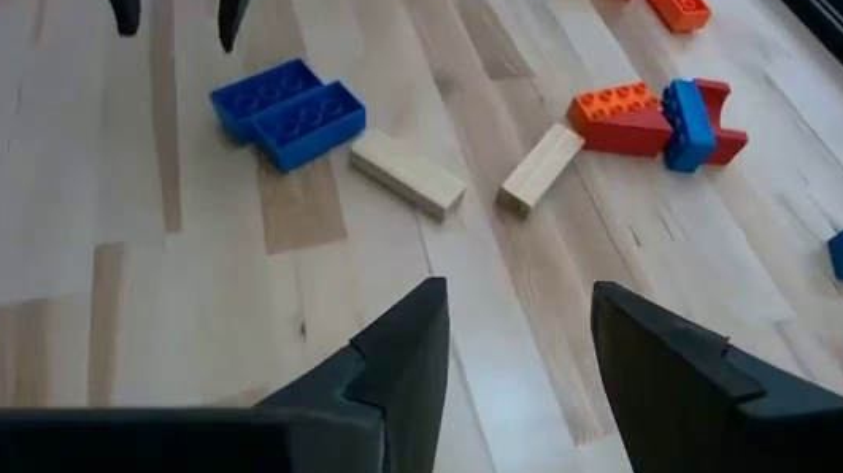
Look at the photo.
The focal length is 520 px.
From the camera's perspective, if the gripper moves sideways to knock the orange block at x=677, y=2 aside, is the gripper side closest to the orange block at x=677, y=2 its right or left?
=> right
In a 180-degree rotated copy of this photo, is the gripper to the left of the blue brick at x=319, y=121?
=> yes
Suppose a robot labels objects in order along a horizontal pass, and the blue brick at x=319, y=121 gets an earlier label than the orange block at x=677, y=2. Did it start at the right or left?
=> left
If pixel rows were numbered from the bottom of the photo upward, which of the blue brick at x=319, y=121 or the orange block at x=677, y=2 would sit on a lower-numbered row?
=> the blue brick
